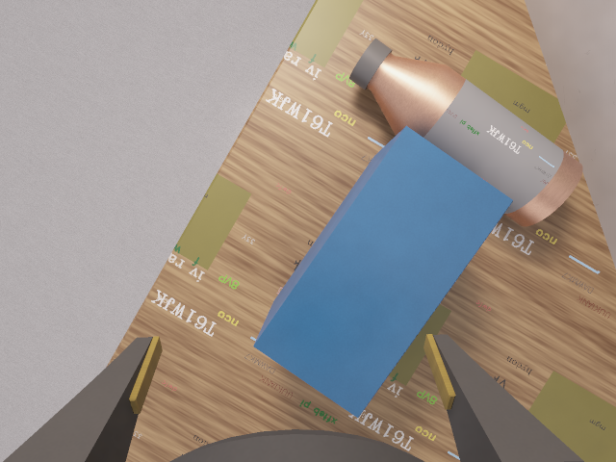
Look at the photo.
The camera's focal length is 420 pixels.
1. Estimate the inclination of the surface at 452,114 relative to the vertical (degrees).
81
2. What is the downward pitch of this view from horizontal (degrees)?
87
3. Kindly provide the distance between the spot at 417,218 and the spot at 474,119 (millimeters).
93
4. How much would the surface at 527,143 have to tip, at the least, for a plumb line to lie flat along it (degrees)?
71
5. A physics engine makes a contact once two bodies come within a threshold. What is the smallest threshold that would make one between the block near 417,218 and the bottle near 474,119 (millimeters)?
14
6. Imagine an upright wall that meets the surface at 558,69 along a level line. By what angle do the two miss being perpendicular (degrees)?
90
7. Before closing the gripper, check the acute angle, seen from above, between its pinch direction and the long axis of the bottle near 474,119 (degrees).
36
